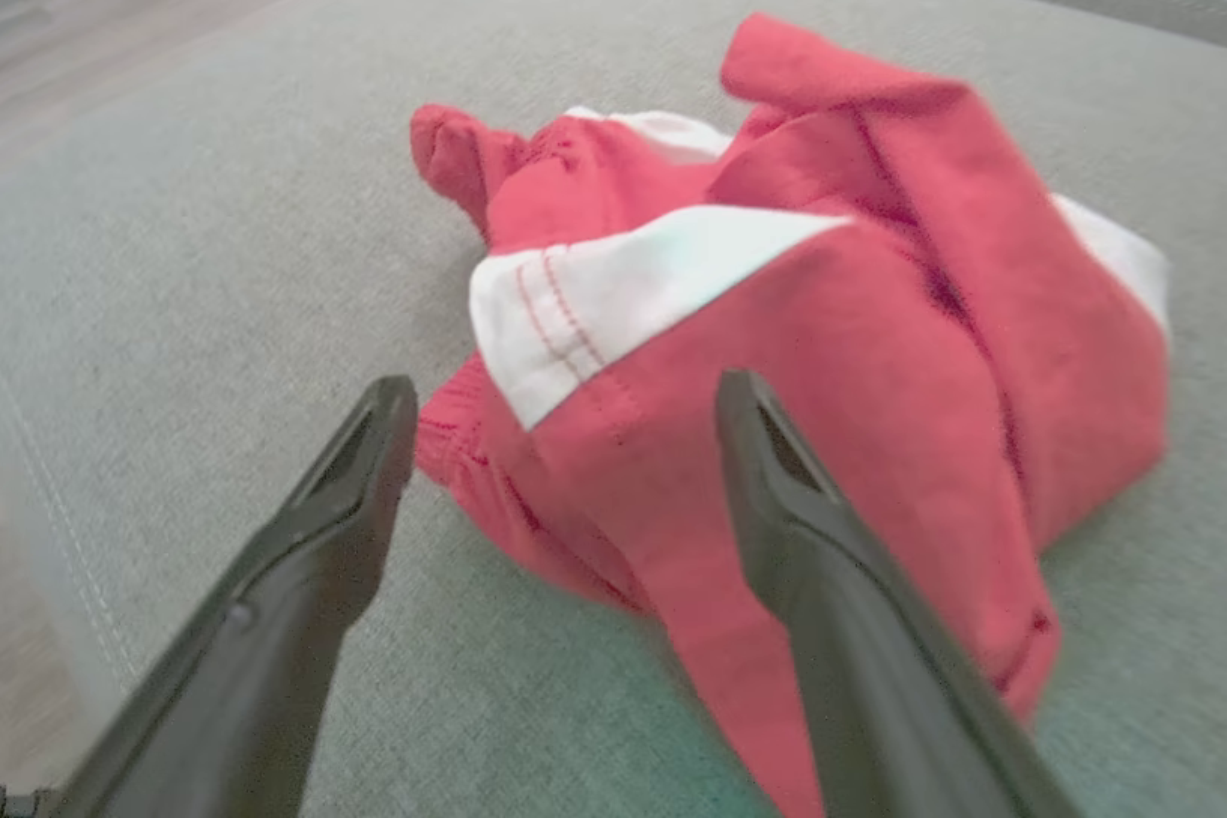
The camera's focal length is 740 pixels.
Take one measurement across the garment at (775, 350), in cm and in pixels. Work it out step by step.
Real size ~ 15.2 cm
Edges: (540, 131), (1051, 607)
Size in pixels = sqrt((1051 - 540)**2 + (607 - 131)**2) = 698 px
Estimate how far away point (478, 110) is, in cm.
32.9
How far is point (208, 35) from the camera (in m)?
1.397
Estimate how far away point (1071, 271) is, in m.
0.140
